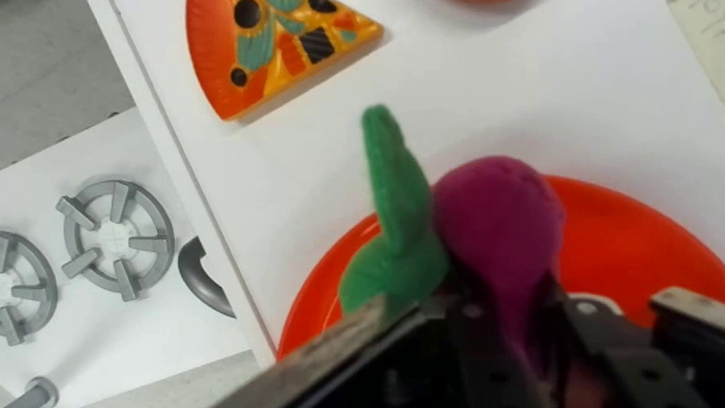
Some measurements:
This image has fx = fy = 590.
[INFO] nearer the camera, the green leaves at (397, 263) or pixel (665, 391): pixel (665, 391)
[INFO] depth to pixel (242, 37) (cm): 22
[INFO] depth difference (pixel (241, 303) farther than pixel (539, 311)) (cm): 12
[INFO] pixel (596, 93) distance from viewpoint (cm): 21
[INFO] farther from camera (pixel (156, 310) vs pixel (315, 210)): pixel (156, 310)
